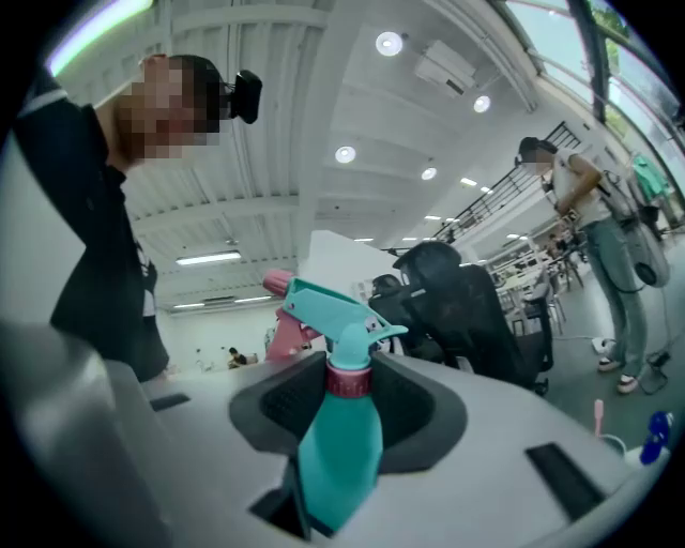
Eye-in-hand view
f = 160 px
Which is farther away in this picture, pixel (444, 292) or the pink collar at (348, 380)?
pixel (444, 292)
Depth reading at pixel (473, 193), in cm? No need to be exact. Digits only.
483
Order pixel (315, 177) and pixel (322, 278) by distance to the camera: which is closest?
pixel (315, 177)
